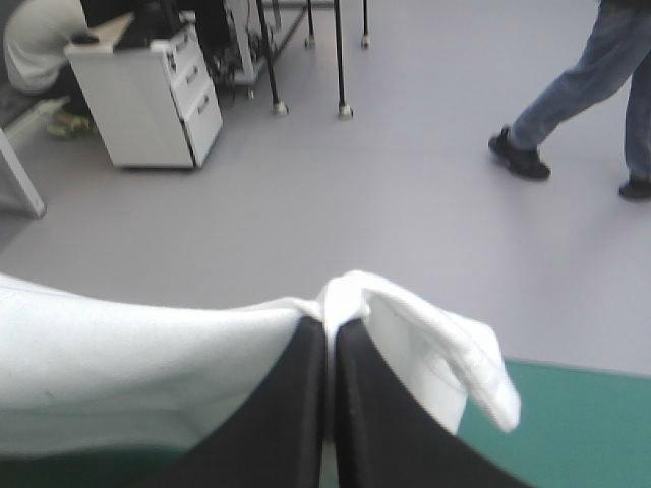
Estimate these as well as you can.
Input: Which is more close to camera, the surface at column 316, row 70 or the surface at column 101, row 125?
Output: Should be the surface at column 101, row 125.
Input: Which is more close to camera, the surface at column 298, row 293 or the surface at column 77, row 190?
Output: Should be the surface at column 298, row 293.
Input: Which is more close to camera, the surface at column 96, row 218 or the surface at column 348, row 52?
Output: Should be the surface at column 96, row 218.
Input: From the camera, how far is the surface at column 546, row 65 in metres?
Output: Roughly 2.72 metres from the viewpoint.
